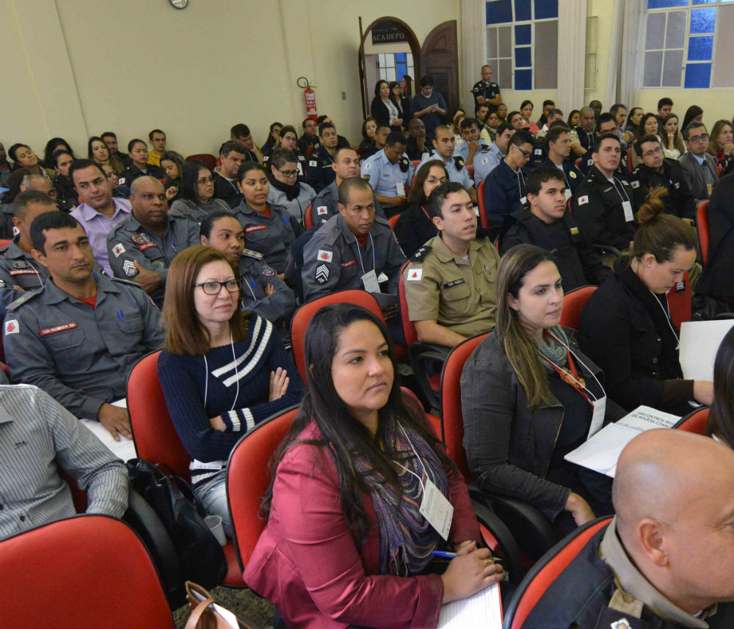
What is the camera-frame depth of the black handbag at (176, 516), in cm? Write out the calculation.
Opposite edges: (138, 457), (213, 587)
True span across the view: about 39.9 cm
Apparent span = sqrt((213 - 138)^2 + (587 - 457)^2) = 150 px
Focal length: about 530 px
Distance = focal length * true span / apparent span = 530 * 39.9 / 150 = 141.0 cm
